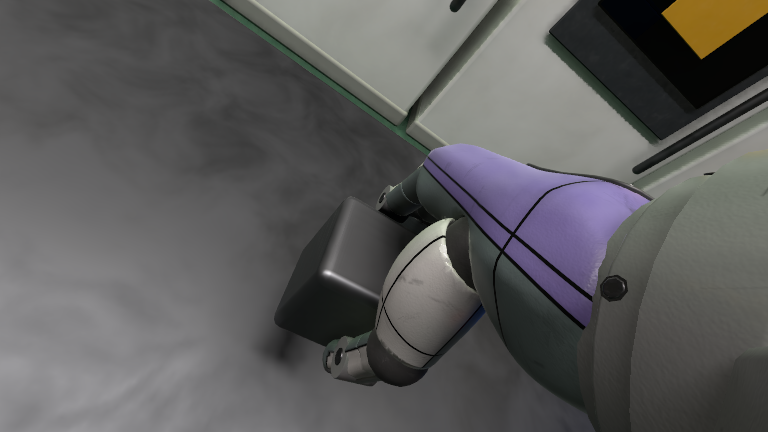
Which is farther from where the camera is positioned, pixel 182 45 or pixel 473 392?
pixel 182 45

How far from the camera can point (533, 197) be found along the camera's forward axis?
2.83 inches

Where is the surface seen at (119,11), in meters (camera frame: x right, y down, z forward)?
(-0.215, -0.166, 0.271)

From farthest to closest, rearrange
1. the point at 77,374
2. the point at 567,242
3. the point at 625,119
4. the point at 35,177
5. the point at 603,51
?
1. the point at 625,119
2. the point at 603,51
3. the point at 35,177
4. the point at 77,374
5. the point at 567,242

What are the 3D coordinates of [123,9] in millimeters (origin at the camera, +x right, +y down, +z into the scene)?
(-214, -170, 274)

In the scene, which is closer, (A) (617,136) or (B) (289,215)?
(B) (289,215)

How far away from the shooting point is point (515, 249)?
0.224 feet

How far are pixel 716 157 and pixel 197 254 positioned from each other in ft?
6.618

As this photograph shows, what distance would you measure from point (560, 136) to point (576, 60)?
1.097ft

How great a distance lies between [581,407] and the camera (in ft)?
0.198

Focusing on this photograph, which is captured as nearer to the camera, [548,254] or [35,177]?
[548,254]

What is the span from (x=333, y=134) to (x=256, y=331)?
0.686 feet

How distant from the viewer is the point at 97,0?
10.40 inches

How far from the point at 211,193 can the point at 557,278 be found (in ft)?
0.754

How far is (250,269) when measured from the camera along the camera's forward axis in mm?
218

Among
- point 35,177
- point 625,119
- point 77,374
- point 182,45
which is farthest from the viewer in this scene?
point 625,119

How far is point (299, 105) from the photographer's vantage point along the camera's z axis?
0.335 metres

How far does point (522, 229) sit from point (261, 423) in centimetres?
17.9

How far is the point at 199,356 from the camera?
177 millimetres

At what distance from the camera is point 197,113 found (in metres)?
0.260

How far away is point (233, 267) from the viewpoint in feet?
0.697

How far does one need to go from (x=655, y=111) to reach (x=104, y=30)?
173.8 cm

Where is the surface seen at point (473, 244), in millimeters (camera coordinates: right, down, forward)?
(21, 7, 80)
